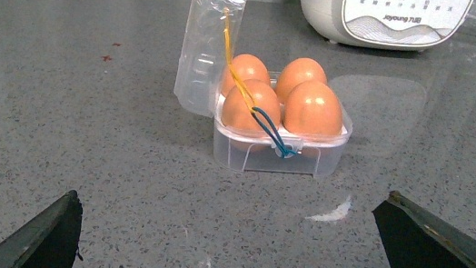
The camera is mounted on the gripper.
The forward offset of the brown egg @ (312,111) from the gripper's fingertips along the approach axis is 14.4 centimetres.
The arm's lateral step to align the jaws with the brown egg @ (312,111) is 7.1 centimetres right.
